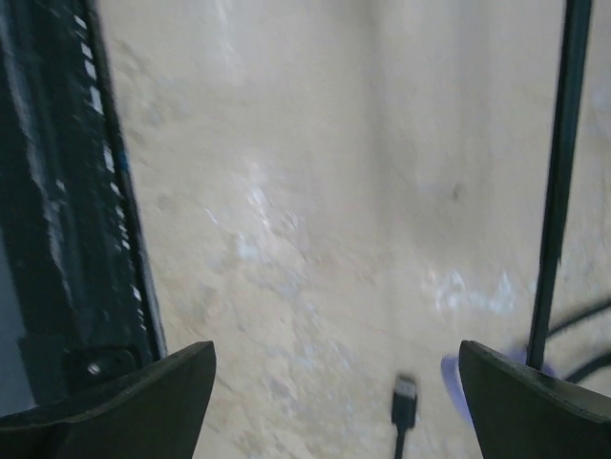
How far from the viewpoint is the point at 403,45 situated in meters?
0.287

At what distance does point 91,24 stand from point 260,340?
28.0 centimetres

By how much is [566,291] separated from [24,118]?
0.444 metres

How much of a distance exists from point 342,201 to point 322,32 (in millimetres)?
122

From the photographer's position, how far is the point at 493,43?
274 mm

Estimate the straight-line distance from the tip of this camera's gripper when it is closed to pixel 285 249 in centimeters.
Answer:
19.1

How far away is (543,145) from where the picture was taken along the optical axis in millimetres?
279

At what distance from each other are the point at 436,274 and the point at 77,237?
11.67 inches

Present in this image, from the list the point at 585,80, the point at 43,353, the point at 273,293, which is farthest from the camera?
the point at 43,353

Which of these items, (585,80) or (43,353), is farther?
(43,353)

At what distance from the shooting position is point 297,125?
313 mm

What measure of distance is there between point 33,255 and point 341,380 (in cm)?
28.2

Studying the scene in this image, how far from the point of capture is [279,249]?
13.16 inches

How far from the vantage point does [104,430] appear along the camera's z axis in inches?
3.07

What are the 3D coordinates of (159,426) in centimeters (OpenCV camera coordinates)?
(-3.4, 4.7, 10.1)

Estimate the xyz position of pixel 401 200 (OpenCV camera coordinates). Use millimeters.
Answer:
(72, -22, 307)

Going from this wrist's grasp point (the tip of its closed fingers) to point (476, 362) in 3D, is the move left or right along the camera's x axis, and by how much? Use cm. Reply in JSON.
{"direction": "right", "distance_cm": 4.1}

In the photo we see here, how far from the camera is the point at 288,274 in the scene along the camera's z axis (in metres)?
0.337

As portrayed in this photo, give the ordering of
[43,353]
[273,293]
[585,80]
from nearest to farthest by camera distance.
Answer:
[585,80], [273,293], [43,353]

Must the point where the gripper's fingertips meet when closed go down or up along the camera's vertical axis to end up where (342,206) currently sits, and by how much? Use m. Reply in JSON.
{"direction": "up", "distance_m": 0.056}

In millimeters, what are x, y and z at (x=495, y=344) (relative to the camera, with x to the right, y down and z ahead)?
(149, 91, 312)

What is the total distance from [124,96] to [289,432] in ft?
1.022

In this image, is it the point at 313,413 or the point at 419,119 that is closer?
the point at 419,119

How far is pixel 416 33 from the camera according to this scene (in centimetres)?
28.4

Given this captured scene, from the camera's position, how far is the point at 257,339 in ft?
1.160

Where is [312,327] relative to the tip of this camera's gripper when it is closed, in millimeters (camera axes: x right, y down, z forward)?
(-4, 43, 196)

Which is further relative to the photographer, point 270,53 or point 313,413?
point 313,413
